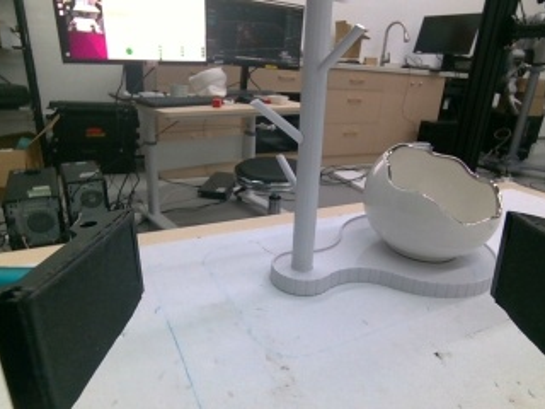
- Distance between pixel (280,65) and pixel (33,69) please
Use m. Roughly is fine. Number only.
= 1.7
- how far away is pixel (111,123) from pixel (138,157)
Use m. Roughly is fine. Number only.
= 0.3
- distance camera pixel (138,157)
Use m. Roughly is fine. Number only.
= 2.7
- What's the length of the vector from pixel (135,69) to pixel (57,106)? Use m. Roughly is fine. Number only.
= 1.1
